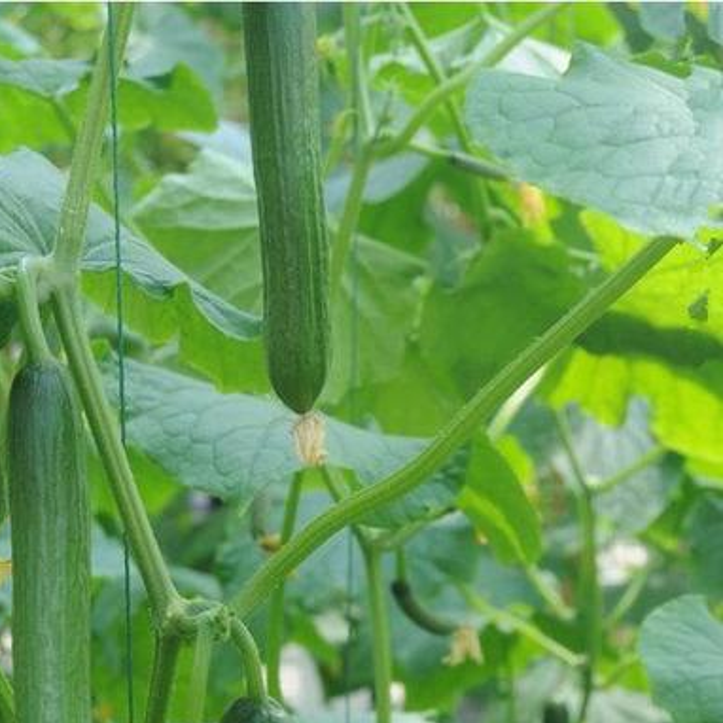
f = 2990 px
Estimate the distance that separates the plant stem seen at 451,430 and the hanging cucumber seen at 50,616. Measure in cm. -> 17.2
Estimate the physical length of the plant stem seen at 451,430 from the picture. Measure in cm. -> 18.8
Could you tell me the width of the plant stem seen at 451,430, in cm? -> 0.7
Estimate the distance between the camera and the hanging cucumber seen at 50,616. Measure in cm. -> 88.3
